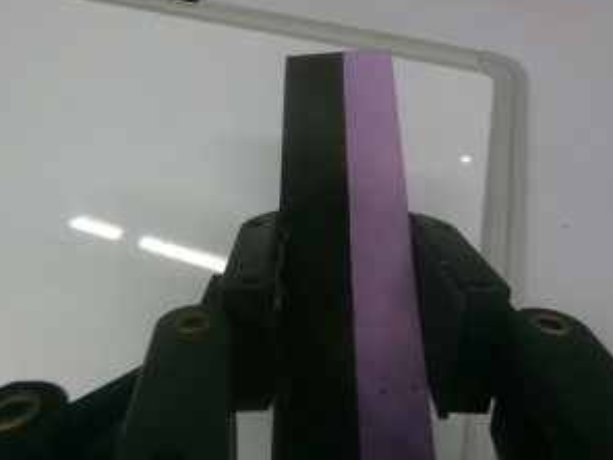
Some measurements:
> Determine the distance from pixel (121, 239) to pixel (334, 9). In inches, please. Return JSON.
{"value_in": 7.7}
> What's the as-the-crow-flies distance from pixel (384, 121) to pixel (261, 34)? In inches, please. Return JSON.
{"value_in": 7.0}
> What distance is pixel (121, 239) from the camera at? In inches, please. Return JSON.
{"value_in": 7.4}
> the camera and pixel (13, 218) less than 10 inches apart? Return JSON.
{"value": true}
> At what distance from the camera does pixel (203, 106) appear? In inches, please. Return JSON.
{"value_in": 9.0}
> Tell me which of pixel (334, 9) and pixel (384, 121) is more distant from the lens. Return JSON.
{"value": "pixel (334, 9)"}
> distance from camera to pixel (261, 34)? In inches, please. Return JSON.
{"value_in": 10.1}
